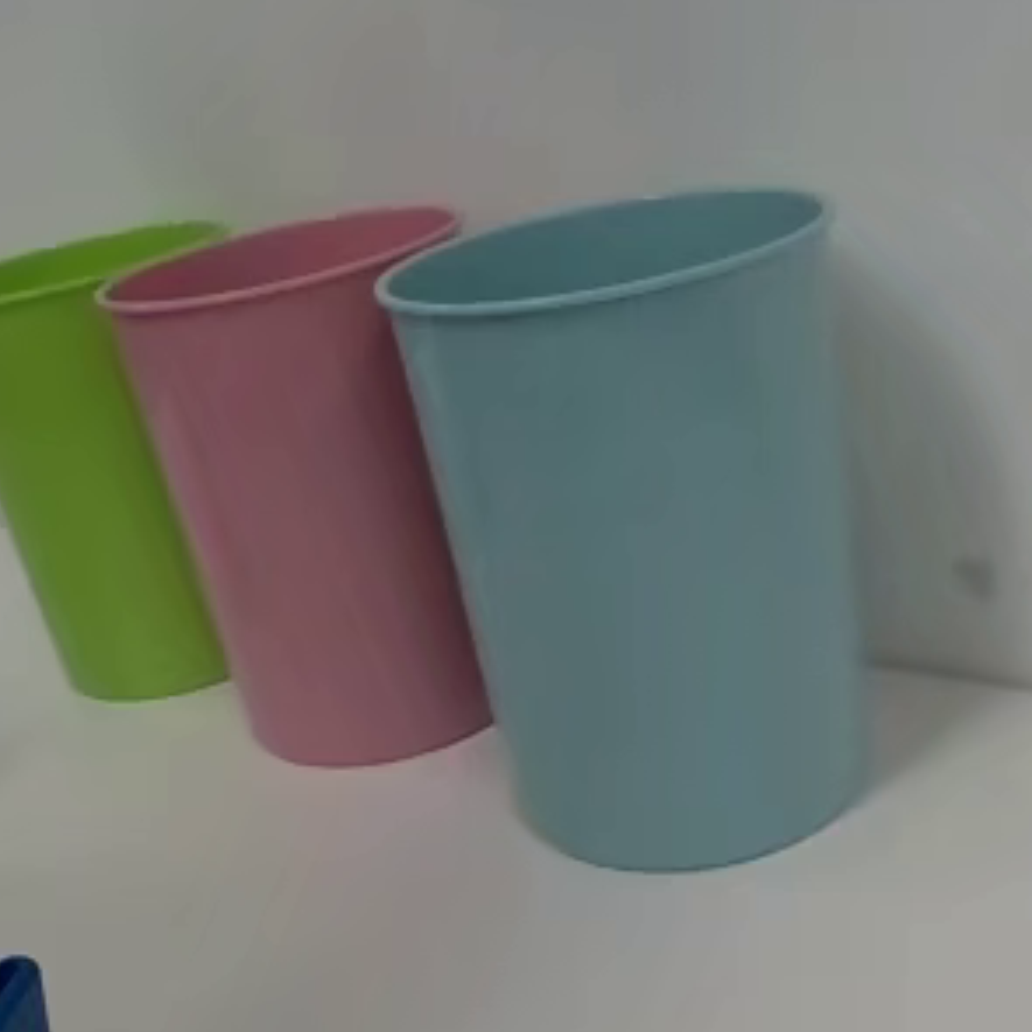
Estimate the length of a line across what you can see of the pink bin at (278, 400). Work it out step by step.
True span ≈ 26.2 cm
Edges: (273, 228), (379, 760)
Apparent span = √((379 - 273)² + (760 - 228)²) = 542 px
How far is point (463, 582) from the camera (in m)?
0.513
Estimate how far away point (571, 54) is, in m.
0.579
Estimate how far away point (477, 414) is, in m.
0.451
